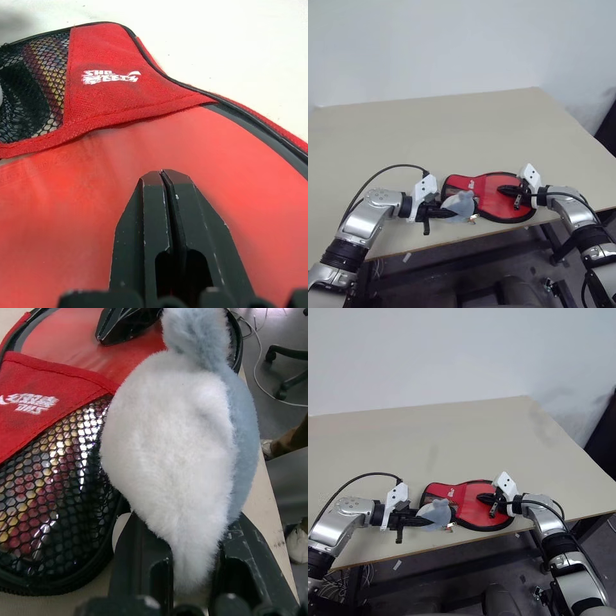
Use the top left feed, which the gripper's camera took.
<question>What's the depth to the point at (25, 169)? A rough figure will do. Say it as you would aloud.</question>
<answer>eleven centimetres</answer>
<question>How far away from the viewer does the point at (217, 133) sit? A rough figure will do. Say it as you would aloud.</question>
<answer>thirteen centimetres</answer>
<question>Is the point at (94, 92) nearer the camera than the point at (43, 248) is?</question>
<answer>no</answer>
<question>What distance separates the point at (263, 178) from the camera? A rough figure will do. Say it as you would aloud.</question>
<answer>eleven centimetres</answer>
<question>Distance of the point at (42, 158) from the lens? A rough figure will do. Say it as you would aloud.</question>
<answer>twelve centimetres</answer>
